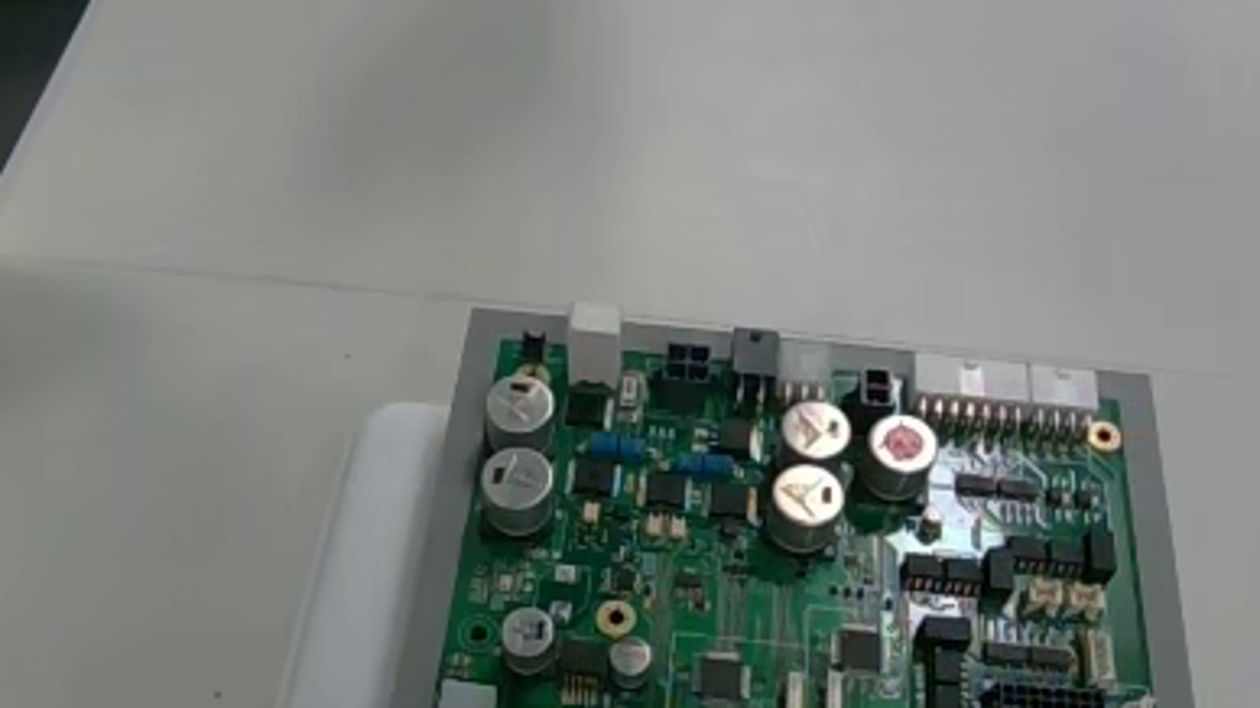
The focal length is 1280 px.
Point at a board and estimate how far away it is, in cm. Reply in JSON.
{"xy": [943, 690], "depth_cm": 30.4}
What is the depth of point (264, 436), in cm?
50.7
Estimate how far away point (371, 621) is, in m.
0.35
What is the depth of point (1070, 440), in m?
0.34
